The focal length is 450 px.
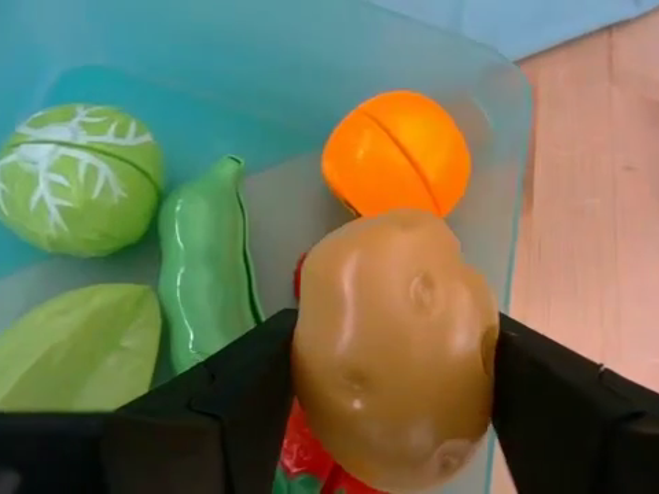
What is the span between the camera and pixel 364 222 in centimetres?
8.7

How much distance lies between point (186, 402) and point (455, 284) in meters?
0.048

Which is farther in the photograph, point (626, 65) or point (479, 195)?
point (626, 65)

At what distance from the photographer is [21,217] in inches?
5.22

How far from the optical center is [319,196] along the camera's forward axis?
19.1cm

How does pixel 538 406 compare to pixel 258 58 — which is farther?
pixel 258 58

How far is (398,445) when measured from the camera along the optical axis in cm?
7.8

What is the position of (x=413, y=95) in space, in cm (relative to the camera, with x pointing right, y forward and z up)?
(3.0, 15.4, 5.3)

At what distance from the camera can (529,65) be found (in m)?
0.245

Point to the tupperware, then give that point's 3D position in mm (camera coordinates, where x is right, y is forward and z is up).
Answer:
(489,95), at (85, 231, 80)

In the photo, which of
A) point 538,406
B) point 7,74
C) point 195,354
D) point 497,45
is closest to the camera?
point 538,406

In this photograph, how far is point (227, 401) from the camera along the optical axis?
6.3 cm

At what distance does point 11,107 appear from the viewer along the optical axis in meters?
0.177

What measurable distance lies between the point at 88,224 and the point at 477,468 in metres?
0.156

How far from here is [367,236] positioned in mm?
83

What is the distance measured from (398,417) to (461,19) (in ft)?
0.774

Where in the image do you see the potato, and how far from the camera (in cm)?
(394, 342), 7.7 cm

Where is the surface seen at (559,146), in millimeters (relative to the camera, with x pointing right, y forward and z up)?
(120, 227, 53)

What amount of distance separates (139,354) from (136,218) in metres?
0.045
